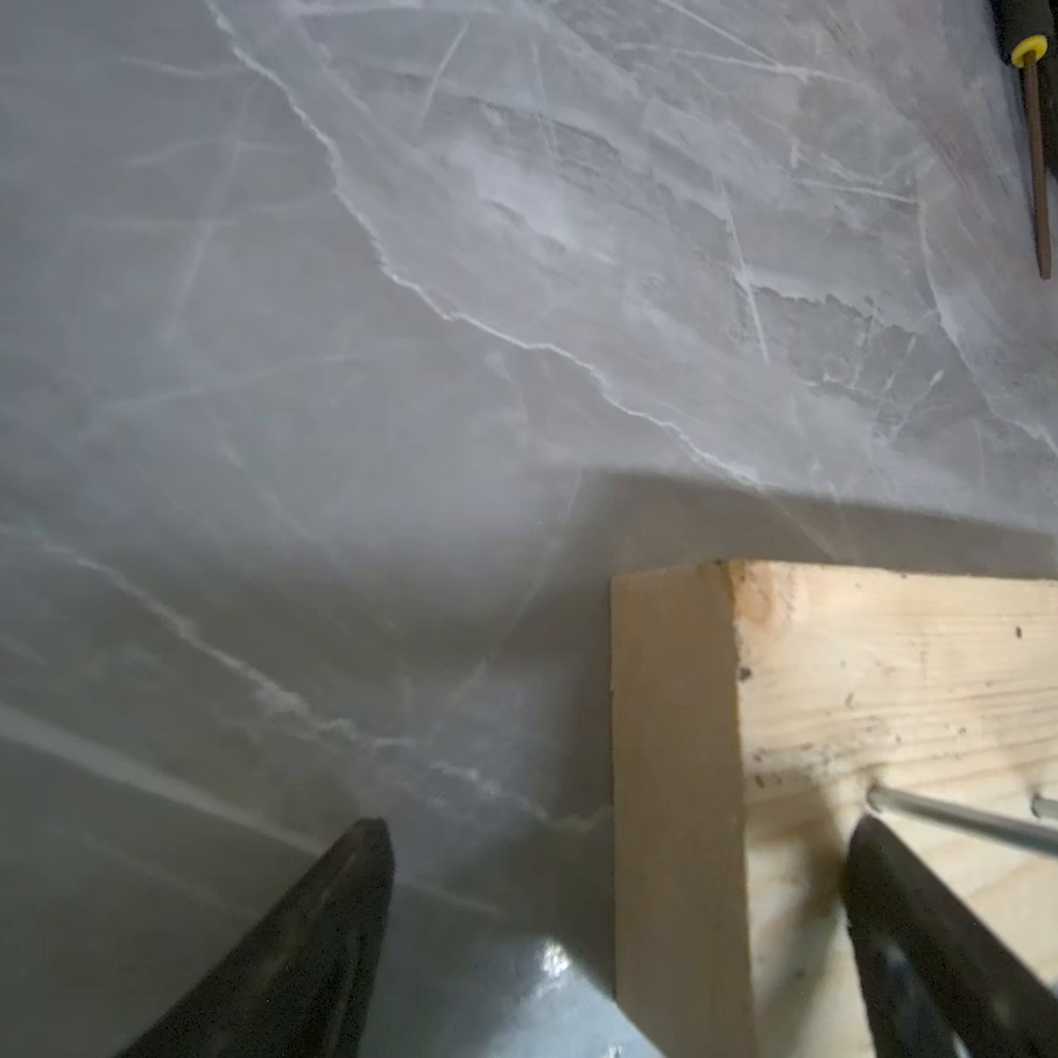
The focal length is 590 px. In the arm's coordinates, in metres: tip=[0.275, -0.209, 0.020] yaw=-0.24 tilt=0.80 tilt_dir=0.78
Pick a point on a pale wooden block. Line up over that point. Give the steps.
Pale wooden block: pixel (799, 681)
Going straight down, the gripper lands at: (553, 821)
Gap right in the picture ≈ 0.027 m
Gap up in the picture ≈ 0.026 m
Picture right, in the arm's axes = (cos(yaw), sin(yaw)) = (cos(-0.24), sin(-0.24)) = (0.971, -0.238)
Picture up, in the arm's axes = (-sin(yaw), cos(yaw)) = (0.238, 0.971)
Move = gap right · picture right + gap up · picture up = 0.027 · (0.971, -0.238) + 0.026 · (0.238, 0.971) = (0.032, 0.019) m
Target = tip + move = (0.275, -0.209) + (0.032, 0.019) = (0.307, -0.190) m
Length of the move = √(0.032² + 0.019²) = 0.037 m
Lined up to begin with (within 0.02 m)? 0.037 ≥ 0.02, so no
